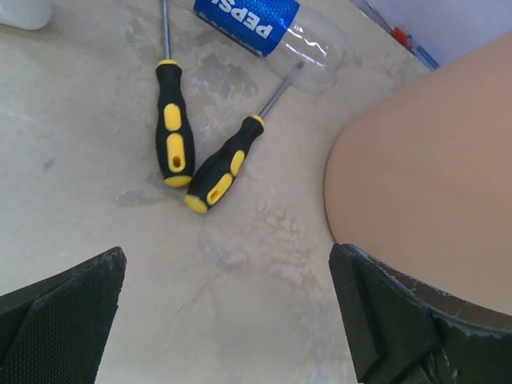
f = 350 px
How far does the arm still need to advance before the fingertips are even with the blue Pepsi label near column 254, row 20?
A: 214 mm
B: 318 mm
=> A
How far sideways must you move the gripper to be aligned with the white cap near column 26, row 20?
A: 145 mm to the right
B: 145 mm to the left
=> B
Give me the side offset to the blue Pepsi label near column 254, row 20, measured from the fingertips.
=> 10 mm to the right.
Say whether the arm needs to shift left or right to align with the plastic bottle near column 278, row 28.
A: right
B: left
=> A
How far is it, along the gripper's heading, from the fingertips to the white cap near column 26, row 20?
A: 338 mm
B: 161 mm
=> B
